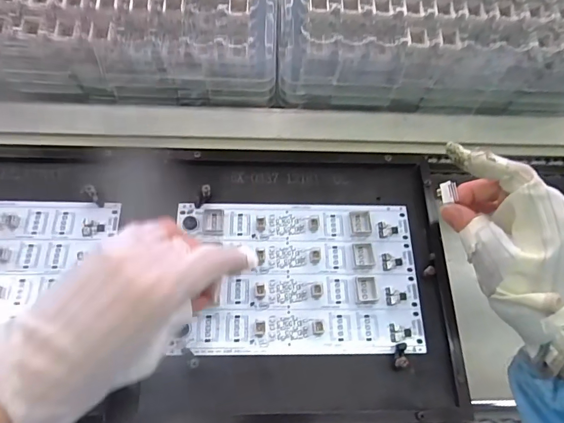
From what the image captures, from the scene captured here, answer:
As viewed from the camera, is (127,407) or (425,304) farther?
(425,304)

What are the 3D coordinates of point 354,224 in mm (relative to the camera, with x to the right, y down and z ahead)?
(66, 12, 370)

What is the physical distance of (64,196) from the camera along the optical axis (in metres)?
0.37

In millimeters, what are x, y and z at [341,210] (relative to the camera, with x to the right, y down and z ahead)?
(55, -1, 374)

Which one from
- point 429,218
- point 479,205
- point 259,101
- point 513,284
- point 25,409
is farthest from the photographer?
point 259,101

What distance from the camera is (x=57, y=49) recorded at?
0.36 meters

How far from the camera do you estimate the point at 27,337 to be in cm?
20.3

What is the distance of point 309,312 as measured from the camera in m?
0.34

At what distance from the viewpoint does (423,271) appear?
35.2 cm

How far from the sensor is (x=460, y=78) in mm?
393

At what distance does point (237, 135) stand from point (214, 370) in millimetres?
214

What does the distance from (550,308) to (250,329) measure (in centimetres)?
21.1

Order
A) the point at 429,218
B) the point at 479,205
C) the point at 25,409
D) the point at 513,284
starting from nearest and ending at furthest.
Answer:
the point at 25,409 → the point at 513,284 → the point at 479,205 → the point at 429,218

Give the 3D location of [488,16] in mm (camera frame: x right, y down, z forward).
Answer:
(197, -186, 385)

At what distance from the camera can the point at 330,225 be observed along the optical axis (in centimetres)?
36.9

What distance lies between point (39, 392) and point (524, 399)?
1.047 feet

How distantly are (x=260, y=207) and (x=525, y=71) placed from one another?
0.28 metres

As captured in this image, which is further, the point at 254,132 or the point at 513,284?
the point at 254,132

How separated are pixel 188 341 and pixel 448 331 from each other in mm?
211

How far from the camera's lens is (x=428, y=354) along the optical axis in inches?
12.95

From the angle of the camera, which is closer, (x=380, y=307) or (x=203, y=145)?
(x=380, y=307)

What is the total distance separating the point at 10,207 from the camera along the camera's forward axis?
14.18 inches

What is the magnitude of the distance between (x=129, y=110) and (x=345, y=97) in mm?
213
